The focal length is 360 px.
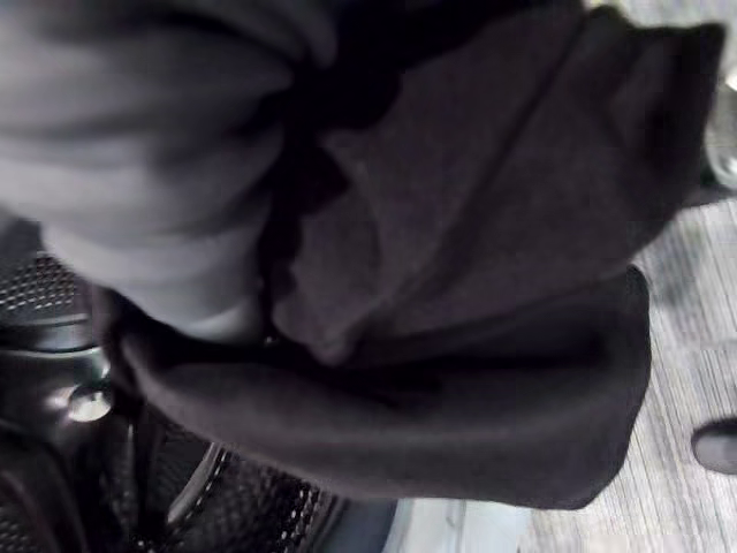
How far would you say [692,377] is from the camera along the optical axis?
53.5 cm

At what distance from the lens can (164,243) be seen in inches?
2.75

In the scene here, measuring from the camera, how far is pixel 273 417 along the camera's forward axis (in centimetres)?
8.1

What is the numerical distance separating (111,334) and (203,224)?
46mm

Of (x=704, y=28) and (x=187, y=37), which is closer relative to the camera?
(x=187, y=37)

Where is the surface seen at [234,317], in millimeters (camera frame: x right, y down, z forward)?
(-28, 5, 81)

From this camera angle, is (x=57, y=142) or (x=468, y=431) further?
(x=468, y=431)

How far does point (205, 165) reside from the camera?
0.205ft

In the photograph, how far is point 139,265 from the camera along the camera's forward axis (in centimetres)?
7.1

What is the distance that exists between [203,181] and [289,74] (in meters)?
0.02

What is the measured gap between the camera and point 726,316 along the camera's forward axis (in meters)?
0.51

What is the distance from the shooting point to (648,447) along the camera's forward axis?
0.56m

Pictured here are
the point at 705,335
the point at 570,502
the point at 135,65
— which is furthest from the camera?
the point at 705,335

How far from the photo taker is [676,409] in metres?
0.55

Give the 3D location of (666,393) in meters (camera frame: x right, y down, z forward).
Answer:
(0.469, 0.148, 0.554)

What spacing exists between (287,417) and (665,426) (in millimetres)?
697

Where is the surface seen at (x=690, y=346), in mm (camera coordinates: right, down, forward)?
(493, 73, 538)

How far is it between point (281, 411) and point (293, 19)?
7.4cm

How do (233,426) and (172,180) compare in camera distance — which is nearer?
(172,180)

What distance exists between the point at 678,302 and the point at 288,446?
0.68 metres

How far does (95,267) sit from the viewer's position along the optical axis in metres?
0.07

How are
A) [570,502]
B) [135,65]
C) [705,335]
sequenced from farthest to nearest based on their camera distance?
[705,335] → [570,502] → [135,65]

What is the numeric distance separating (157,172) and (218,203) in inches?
0.44
